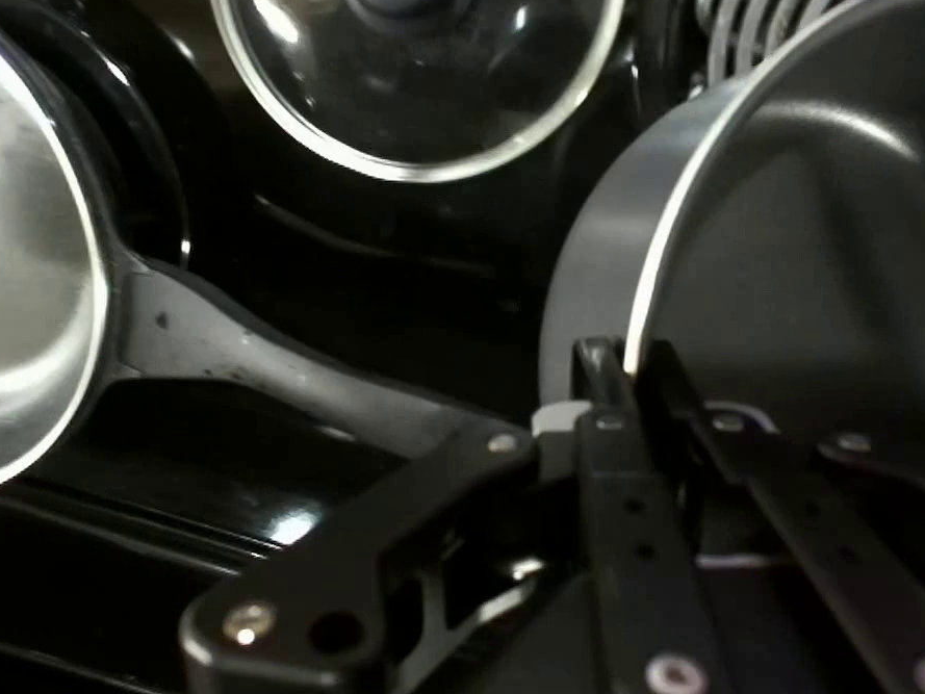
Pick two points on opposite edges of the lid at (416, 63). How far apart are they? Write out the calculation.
True size ≈ 17.7 cm
Endpoints: (234, 63), (604, 63)
Apparent size = 604 − 234 = 370 px
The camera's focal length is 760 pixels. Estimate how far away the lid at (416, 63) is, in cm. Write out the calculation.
Depth = focal length × true size ÷ apparent size = 760 × 17.7 ÷ 370 = 36.4 cm
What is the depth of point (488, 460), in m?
0.116
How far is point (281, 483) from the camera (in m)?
0.462
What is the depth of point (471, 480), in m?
0.111
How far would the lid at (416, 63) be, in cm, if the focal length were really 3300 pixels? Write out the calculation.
Depth = focal length × true size ÷ apparent size = 3300 × 17.7 ÷ 370 = 157.9 cm
